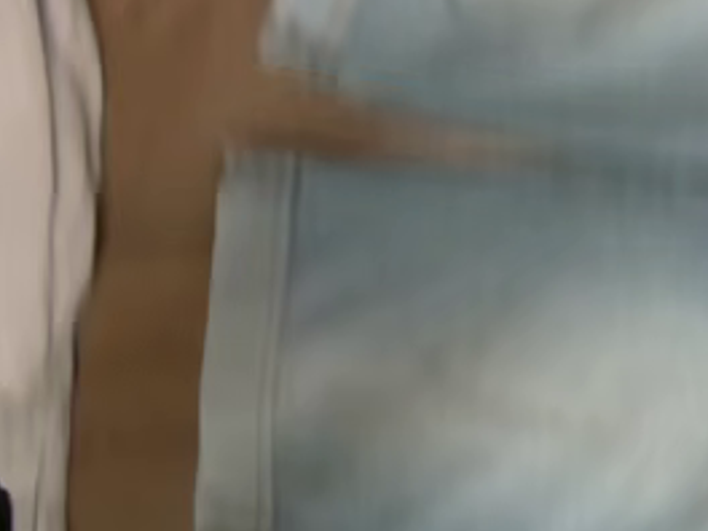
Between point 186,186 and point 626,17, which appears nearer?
point 626,17

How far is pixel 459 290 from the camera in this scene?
0.406 meters

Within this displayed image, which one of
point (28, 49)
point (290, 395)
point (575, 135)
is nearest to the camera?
point (28, 49)

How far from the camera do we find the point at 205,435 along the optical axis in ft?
1.401

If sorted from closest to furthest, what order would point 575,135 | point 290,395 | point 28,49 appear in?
point 28,49
point 575,135
point 290,395

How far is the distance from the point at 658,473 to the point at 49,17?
1.126 feet

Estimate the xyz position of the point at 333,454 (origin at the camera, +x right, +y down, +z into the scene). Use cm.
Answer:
(-0.8, 8.9, 42.3)

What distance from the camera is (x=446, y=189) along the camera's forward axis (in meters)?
0.401

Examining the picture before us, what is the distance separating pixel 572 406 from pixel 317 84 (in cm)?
19.2

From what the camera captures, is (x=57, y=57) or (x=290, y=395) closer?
(x=57, y=57)

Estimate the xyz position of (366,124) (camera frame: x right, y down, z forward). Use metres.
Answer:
(0.006, -0.065, 0.400)

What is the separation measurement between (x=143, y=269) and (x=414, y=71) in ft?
0.514

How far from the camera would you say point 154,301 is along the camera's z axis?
1.380 feet

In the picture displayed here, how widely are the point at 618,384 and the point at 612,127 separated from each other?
0.396 ft

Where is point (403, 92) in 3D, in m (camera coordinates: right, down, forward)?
(0.023, -0.080, 0.397)

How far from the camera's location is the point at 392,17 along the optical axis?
1.289ft

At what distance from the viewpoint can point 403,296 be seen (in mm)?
409

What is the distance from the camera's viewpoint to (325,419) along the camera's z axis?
0.421 meters

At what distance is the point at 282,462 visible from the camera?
42.5 cm

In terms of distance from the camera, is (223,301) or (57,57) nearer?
(57,57)

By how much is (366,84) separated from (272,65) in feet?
0.145

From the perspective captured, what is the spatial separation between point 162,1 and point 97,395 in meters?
0.188

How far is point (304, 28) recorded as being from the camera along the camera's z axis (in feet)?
1.303
